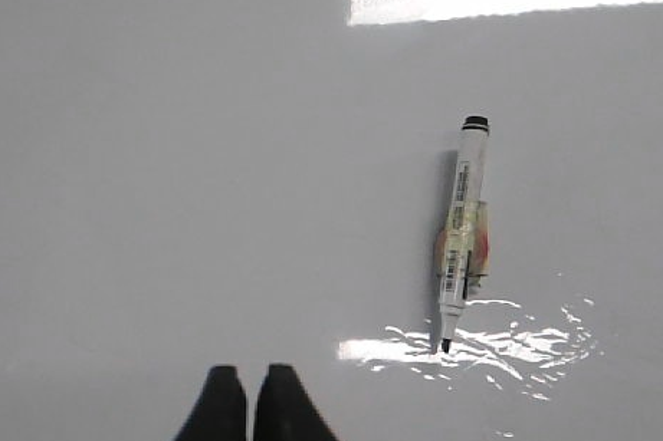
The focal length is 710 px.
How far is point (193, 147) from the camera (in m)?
0.448
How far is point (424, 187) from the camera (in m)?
0.434
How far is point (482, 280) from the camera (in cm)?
42.1
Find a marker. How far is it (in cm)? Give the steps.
Pixel: (462, 240)
Edges: (461, 315), (463, 124)
Size in the image = sqrt((463 - 461)^2 + (315 - 124)^2) = 191 px
Physical size: about 11.3 cm
Depth = focal length * physical size / size in the image = 710 * 11.3 / 191 = 42.0 cm
